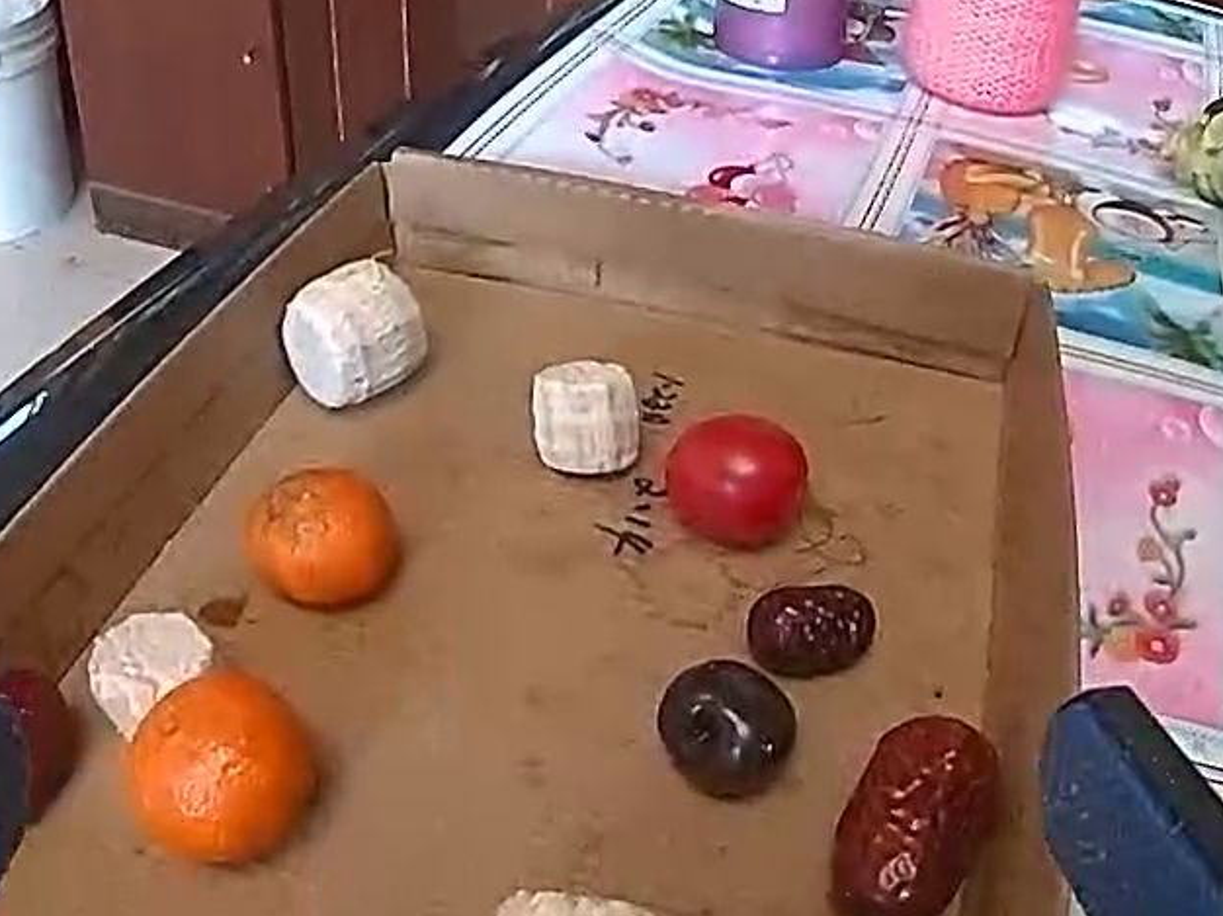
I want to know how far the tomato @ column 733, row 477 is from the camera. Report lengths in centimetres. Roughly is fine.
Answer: About 27 cm
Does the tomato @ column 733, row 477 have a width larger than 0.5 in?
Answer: Yes
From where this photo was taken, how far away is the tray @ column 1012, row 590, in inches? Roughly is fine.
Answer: About 10 in
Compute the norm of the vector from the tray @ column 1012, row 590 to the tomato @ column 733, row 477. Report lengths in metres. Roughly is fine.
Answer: About 0.07 m
